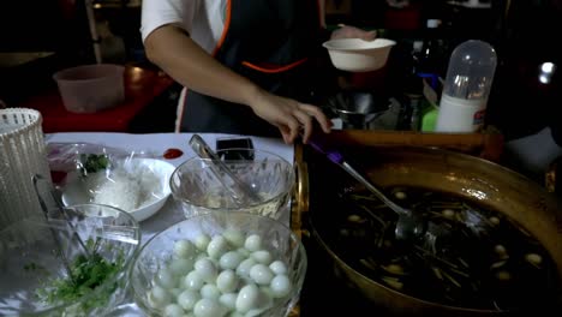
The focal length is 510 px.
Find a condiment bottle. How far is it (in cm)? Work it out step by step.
Position in the image: (466, 88)
Edges: (454, 131), (479, 41)
Size in the image = sqrt((479 - 454)^2 + (131 - 41)^2) = 93 px
Actual size: about 20.5 cm
Depth = focal length * actual size / size in the image = 510 * 20.5 / 93 = 112.4 cm
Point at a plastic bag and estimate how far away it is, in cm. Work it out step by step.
Position in the image: (108, 175)
Edges: (49, 166), (168, 185)
Size in the image = sqrt((168 - 49)^2 + (185 - 166)^2) = 121 px
Actual size: about 20.8 cm
Depth = focal length * actual size / size in the image = 510 * 20.8 / 121 = 87.7 cm
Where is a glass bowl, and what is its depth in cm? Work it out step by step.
Position in the image: (246, 171)
Edges: (169, 186), (293, 180)
Size in the image = sqrt((293 - 169)^2 + (186 - 180)^2) = 124 px
Actual size: about 20.8 cm
Depth = focal length * actual size / size in the image = 510 * 20.8 / 124 = 85.5 cm
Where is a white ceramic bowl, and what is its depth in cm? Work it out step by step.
Position in the image: (131, 167)
Edges: (63, 195), (168, 184)
Size in the image = sqrt((168 - 63)^2 + (195 - 184)^2) = 106 px
Actual size: about 17.7 cm
Depth = focal length * actual size / size in the image = 510 * 17.7 / 106 = 85.2 cm
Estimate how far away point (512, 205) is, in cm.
90.9
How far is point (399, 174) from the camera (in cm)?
98.9
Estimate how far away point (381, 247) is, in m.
0.827
